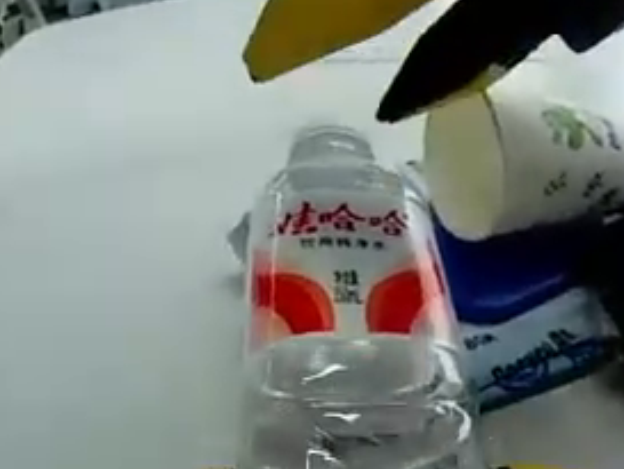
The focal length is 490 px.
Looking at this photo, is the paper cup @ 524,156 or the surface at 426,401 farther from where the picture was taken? The paper cup @ 524,156 sits farther back.
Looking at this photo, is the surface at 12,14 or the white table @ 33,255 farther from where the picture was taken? The surface at 12,14 sits farther back.
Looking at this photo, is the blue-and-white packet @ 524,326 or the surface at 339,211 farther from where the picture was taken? The blue-and-white packet @ 524,326 sits farther back.
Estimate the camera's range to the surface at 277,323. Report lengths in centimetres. Its depth is about 10.7 centimetres.
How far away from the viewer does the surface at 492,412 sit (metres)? It's 0.143 metres away.
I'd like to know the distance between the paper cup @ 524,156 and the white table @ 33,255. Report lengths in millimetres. Looks like 233 millimetres.
